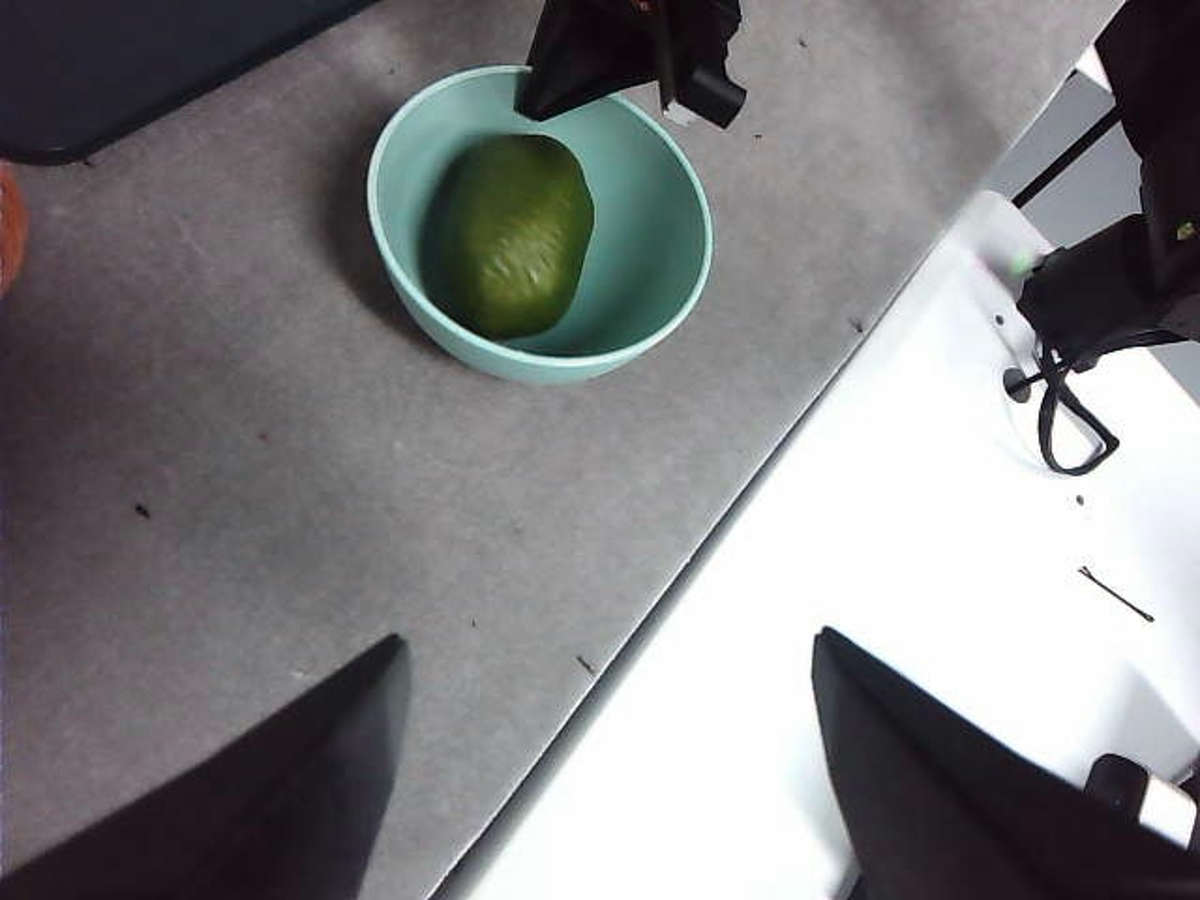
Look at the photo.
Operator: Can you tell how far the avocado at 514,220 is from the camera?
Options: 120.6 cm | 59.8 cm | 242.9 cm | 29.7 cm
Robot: 29.7 cm
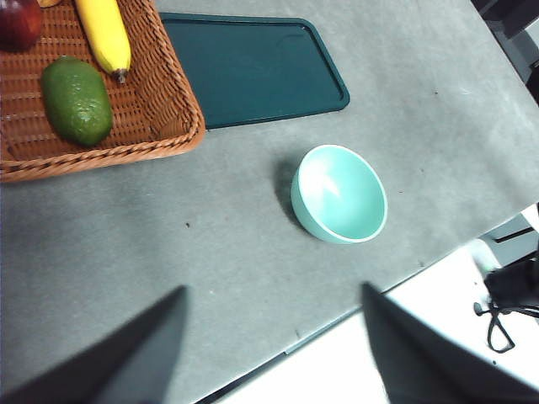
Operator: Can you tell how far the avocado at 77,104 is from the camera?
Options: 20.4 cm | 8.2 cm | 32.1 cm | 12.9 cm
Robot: 32.1 cm
